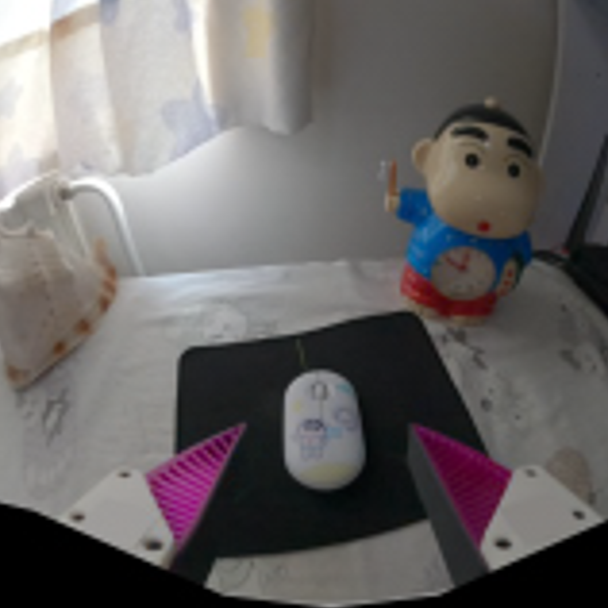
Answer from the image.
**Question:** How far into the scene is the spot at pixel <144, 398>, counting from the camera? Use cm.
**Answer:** 28.3 cm.

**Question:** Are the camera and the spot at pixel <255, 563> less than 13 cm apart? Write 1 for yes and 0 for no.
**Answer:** 0

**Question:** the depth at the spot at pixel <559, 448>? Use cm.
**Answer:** 22.0 cm.

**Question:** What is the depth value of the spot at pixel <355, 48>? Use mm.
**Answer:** 423 mm.

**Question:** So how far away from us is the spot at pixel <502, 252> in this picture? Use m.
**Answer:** 0.275 m.

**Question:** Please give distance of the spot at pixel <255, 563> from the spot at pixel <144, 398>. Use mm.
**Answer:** 179 mm.

